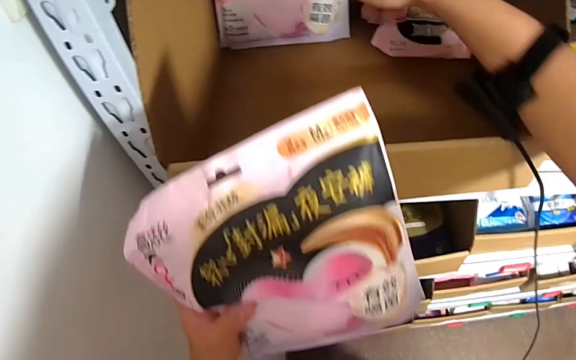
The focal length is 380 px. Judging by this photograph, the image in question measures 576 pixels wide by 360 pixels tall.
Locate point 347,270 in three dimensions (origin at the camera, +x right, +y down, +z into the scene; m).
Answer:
(0.043, 0.066, 0.271)

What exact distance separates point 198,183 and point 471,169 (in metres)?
0.269

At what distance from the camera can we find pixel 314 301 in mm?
282

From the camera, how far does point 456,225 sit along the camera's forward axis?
2.150ft

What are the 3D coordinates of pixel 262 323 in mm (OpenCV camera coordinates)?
(-24, 119, 304)

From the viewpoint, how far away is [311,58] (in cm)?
57.9

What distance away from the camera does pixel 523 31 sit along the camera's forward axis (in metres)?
0.221

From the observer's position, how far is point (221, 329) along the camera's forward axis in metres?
0.306

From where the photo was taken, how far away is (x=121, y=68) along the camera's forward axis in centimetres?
29.1

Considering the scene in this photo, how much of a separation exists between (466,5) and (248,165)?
0.189 meters

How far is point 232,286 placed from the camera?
10.73 inches

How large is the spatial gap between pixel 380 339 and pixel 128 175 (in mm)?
1336

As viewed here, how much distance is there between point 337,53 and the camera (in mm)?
569

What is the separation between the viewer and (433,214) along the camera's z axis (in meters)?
0.736

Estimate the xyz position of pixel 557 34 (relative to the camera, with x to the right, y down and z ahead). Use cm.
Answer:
(19.5, -11.6, 21.7)

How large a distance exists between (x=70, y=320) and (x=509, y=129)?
48.3 cm
